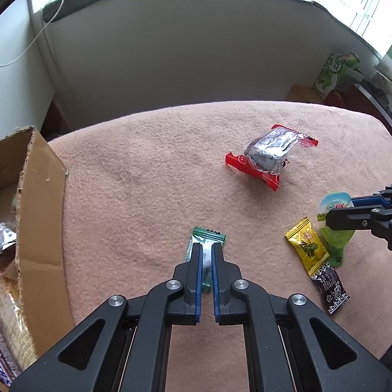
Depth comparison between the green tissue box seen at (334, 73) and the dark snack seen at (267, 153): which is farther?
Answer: The green tissue box
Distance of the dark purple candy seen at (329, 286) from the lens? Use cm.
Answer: Roughly 11.6 cm
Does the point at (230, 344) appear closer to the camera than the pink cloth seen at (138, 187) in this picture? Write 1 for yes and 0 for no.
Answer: 1
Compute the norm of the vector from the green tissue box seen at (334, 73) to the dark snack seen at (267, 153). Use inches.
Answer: Roughly 33.8 in
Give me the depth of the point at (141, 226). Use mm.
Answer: Roughly 137 mm
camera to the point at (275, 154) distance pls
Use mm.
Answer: Roughly 132 mm
